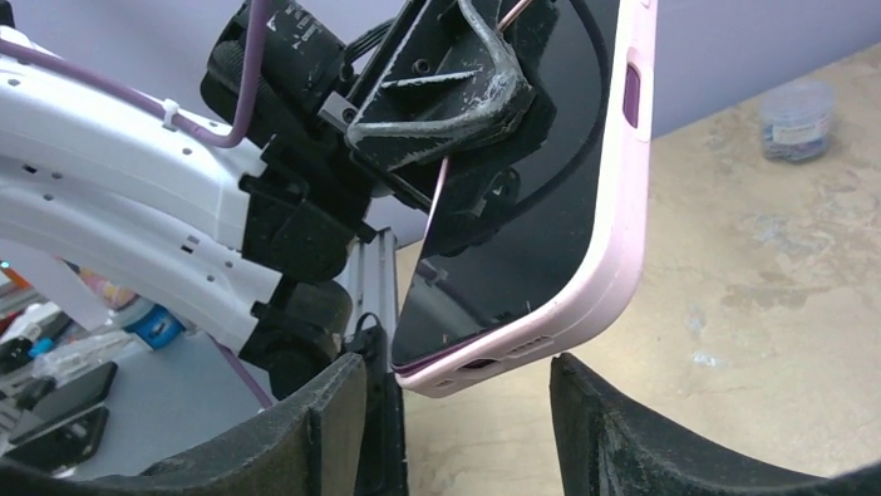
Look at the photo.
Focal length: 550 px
Prompt: Determine the left-right offset of the phone at column 528, row 268 from the fingertips. (in inches)
Response: right 0.6 in

Prompt: By how much, and which way, is the pale pink case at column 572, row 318 off to the side of the gripper?
A) right 0.8 in
B) left 0.8 in
Response: A

